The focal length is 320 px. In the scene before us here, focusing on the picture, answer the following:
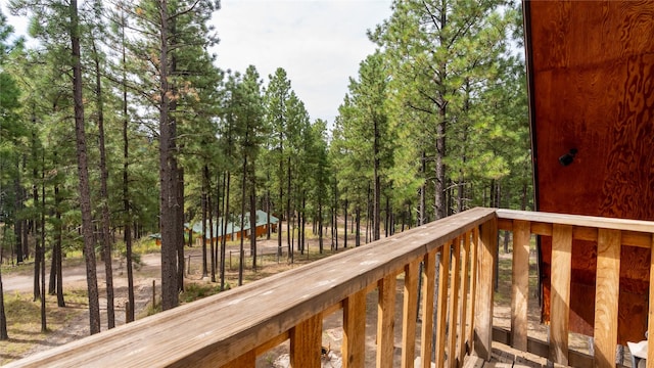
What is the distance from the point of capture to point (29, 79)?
8.81 metres

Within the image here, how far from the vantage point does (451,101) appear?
7836mm

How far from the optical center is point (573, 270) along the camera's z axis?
3.03 metres

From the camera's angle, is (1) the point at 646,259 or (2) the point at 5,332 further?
(2) the point at 5,332

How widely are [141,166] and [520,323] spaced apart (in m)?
11.7

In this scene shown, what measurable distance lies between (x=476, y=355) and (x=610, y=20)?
2286mm

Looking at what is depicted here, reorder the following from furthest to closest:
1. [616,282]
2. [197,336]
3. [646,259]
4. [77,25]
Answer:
1. [77,25]
2. [646,259]
3. [616,282]
4. [197,336]

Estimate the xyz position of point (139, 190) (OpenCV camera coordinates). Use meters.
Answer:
(-6.48, 0.23, 11.22)

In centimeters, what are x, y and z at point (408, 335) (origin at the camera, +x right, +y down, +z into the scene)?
(33, 61, 130)

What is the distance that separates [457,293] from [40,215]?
15.3m

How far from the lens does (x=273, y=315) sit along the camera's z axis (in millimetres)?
642

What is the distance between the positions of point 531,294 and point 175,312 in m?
17.2

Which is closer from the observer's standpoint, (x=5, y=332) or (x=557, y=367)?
(x=557, y=367)

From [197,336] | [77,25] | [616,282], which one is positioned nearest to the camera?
[197,336]

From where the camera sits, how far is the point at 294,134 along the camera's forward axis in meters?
18.5

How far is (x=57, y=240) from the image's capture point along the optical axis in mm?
12070

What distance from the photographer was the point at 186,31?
32.7ft

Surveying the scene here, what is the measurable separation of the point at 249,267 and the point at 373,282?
1868cm

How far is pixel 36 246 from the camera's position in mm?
13320

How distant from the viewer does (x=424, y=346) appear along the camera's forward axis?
148 cm

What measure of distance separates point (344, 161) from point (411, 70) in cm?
888

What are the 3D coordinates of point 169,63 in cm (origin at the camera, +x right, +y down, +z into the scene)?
(-476, -362, 978)

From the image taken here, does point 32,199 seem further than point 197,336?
Yes
